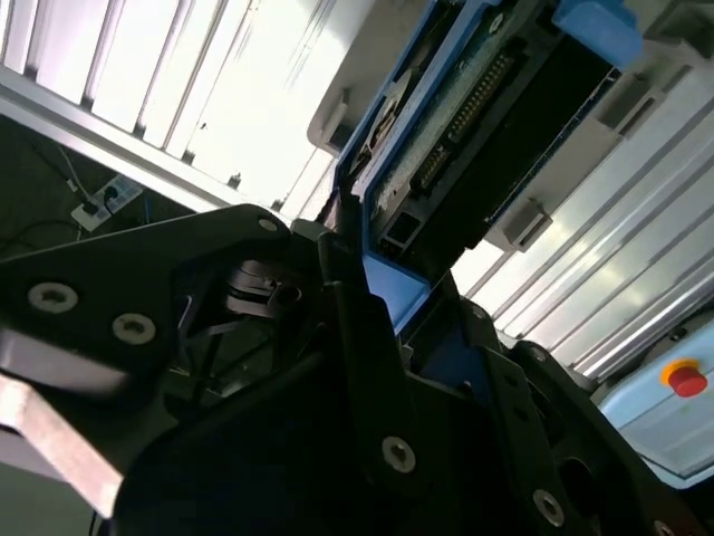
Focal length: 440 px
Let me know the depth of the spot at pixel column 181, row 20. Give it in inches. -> 11.8 inches.
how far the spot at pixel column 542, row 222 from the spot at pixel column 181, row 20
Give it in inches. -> 12.0 inches.
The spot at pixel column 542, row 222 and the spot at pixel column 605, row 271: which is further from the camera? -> The spot at pixel column 605, row 271.
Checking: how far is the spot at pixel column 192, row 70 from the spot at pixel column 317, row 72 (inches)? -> 3.6 inches.
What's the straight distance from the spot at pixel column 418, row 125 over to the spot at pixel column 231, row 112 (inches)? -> 9.4 inches.
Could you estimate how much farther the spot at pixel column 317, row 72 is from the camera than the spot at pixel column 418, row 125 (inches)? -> 7.2 inches.
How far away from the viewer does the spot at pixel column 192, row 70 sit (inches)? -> 12.5 inches.
